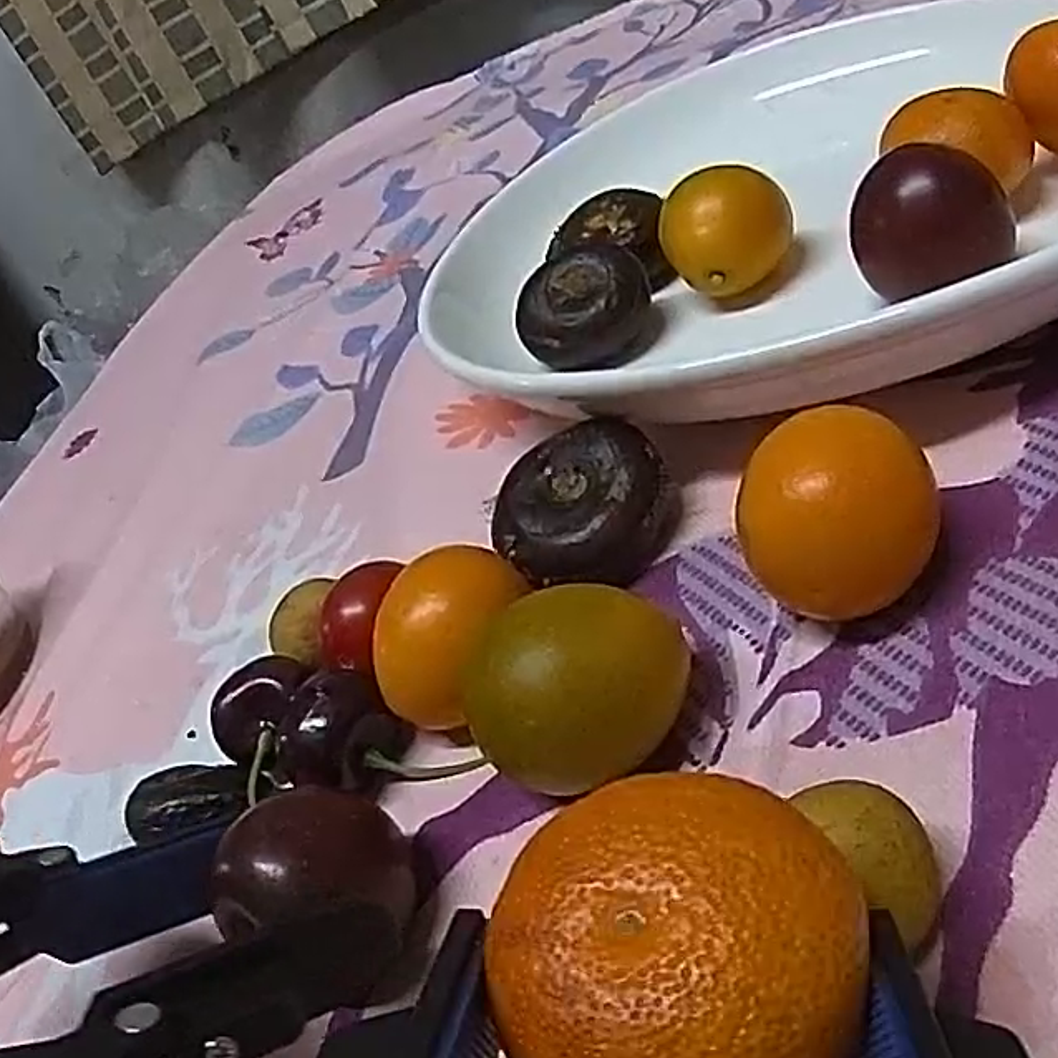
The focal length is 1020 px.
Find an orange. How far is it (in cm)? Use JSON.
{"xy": [674, 931], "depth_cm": 10.4}
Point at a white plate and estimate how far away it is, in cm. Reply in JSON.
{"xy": [803, 108], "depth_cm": 34.5}
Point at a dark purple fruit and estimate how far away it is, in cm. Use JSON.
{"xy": [932, 219], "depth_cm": 20.6}
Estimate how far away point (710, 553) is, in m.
0.218
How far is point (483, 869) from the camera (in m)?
0.190
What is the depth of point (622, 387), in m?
0.209
